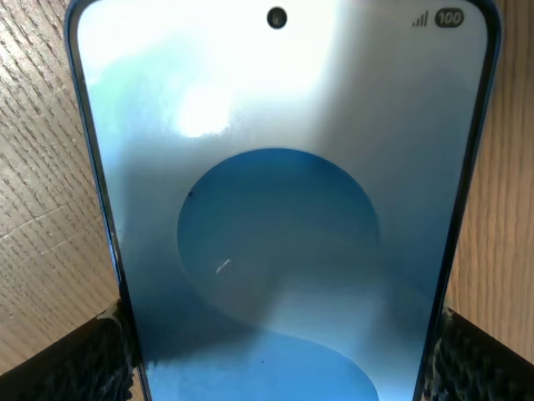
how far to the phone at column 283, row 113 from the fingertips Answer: 5.7 centimetres from the fingertips.
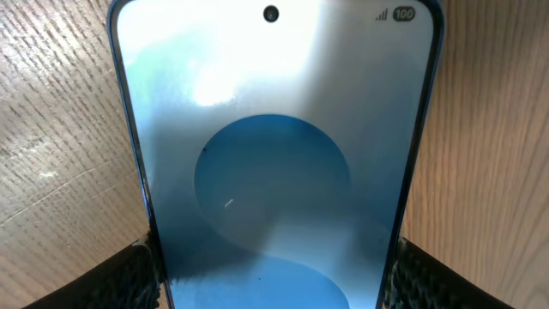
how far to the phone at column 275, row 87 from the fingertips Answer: 5.7 centimetres from the fingertips.
